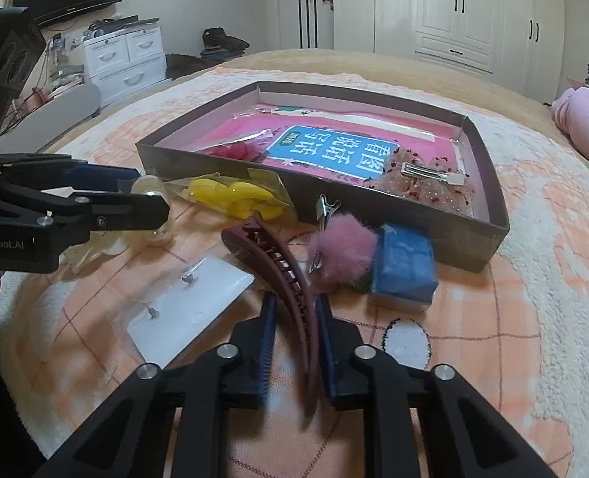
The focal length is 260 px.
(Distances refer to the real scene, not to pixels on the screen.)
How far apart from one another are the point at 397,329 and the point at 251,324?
0.07 meters

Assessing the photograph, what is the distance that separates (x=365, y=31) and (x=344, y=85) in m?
2.28

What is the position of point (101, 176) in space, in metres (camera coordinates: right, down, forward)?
(-0.139, -0.045, 0.148)

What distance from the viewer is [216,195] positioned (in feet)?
0.52

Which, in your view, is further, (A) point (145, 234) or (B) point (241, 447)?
(A) point (145, 234)

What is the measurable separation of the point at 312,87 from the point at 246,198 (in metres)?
0.26

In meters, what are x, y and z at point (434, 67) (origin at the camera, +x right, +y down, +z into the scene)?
(0.734, -0.899, 1.017)

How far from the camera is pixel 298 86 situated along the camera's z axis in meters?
0.33

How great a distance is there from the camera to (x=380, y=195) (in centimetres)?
13.7

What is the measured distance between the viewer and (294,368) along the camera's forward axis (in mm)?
104

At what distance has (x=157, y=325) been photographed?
4.22 inches

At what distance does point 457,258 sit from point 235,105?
322 millimetres

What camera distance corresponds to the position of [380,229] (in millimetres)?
139

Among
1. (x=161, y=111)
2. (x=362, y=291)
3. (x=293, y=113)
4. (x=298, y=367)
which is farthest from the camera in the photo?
(x=161, y=111)

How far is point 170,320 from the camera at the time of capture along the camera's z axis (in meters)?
0.11

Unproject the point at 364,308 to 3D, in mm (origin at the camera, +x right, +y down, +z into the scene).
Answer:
(35, 35, 128)

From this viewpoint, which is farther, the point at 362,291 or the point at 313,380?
the point at 362,291

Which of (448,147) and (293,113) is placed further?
(293,113)

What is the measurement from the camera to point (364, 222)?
0.15 metres

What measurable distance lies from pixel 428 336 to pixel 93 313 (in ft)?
0.61

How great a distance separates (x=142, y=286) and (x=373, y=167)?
0.673 feet

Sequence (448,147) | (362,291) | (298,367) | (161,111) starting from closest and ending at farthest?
1. (298,367)
2. (362,291)
3. (448,147)
4. (161,111)

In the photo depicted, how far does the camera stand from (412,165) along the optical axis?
172 mm
